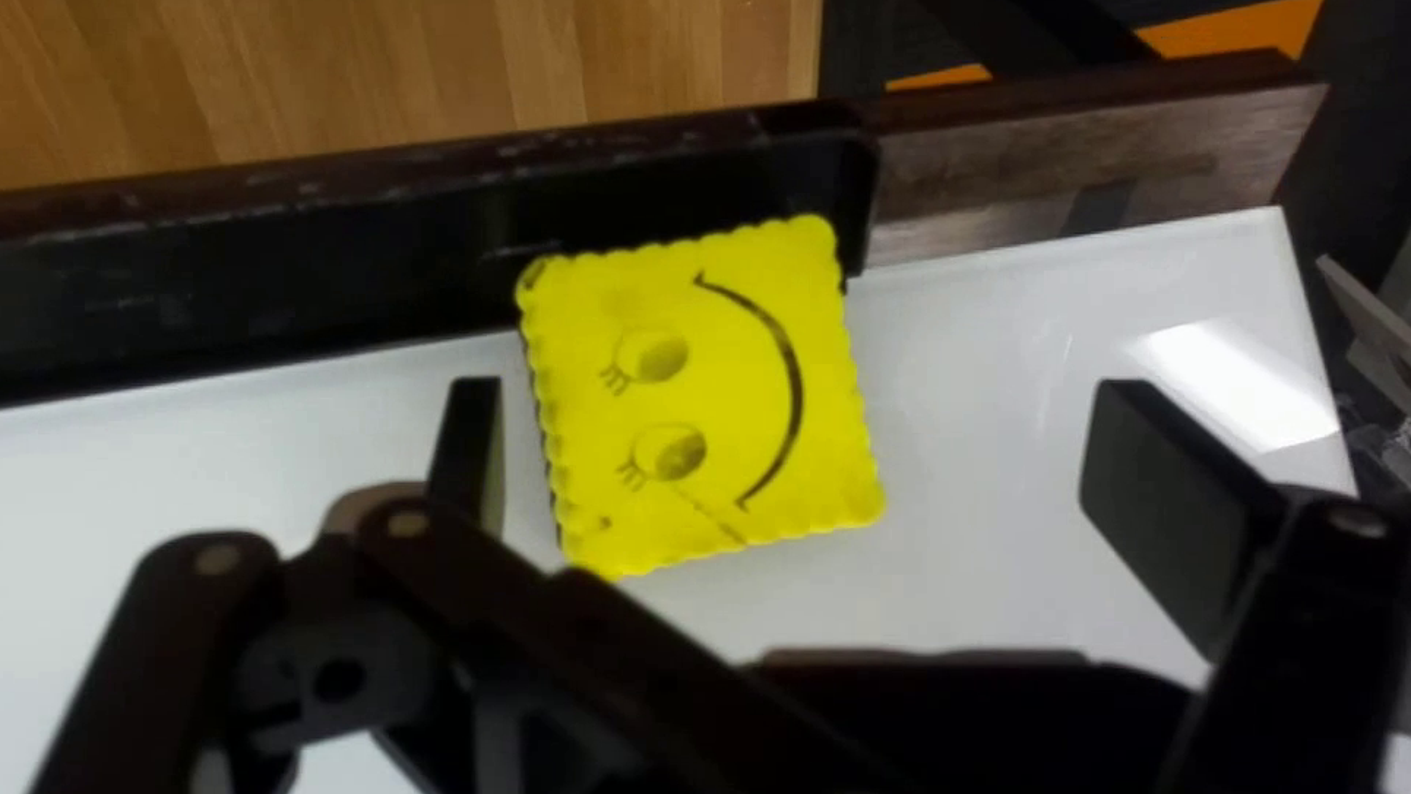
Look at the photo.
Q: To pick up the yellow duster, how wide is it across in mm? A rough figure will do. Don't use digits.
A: fifty-one millimetres
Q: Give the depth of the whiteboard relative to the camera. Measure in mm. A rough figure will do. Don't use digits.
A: one hundred seventy-nine millimetres
